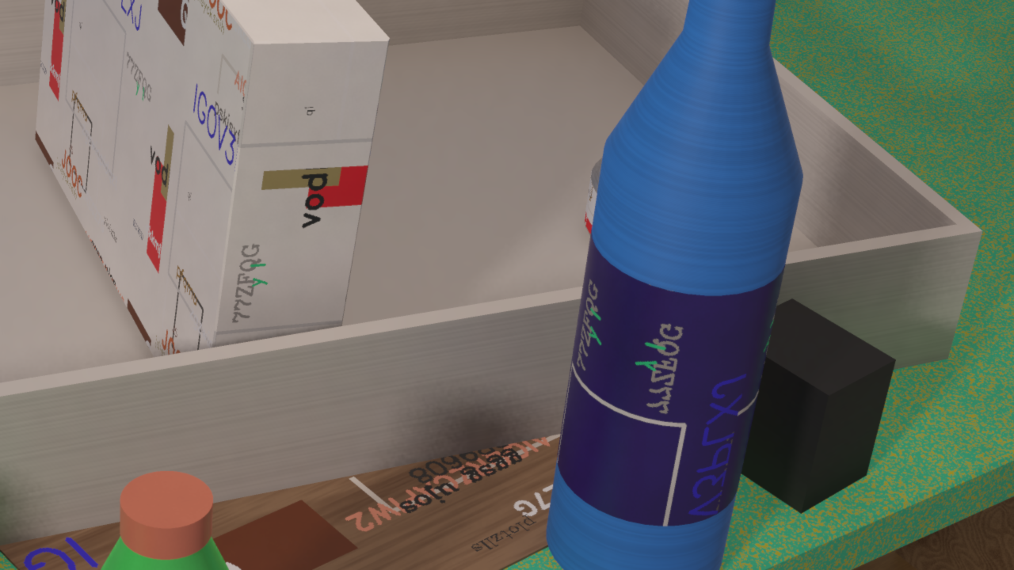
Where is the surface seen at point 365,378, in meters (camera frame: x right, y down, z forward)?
(-0.060, 0.039, 0.852)

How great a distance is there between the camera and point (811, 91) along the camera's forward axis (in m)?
1.084

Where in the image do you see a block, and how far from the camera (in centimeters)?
(815, 408), 86.6 centimeters

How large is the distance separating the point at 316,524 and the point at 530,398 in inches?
4.58

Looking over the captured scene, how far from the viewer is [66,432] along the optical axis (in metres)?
0.799

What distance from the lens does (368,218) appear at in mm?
1063

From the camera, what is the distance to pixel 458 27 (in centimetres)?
125.7

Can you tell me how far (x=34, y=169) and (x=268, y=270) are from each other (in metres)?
0.277

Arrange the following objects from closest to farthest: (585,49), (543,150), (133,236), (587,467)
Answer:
1. (587,467)
2. (133,236)
3. (543,150)
4. (585,49)

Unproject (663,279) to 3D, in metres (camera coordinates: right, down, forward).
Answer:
(0.058, -0.002, 0.748)

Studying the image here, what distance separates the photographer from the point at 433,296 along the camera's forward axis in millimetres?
1005

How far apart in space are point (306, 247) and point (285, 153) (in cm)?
4.8

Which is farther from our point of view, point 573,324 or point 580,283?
point 580,283

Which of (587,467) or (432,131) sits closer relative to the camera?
(587,467)

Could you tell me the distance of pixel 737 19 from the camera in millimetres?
714

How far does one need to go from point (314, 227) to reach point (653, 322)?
6.44 inches

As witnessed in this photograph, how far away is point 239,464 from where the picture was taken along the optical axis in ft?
2.779

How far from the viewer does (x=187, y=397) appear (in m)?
0.816
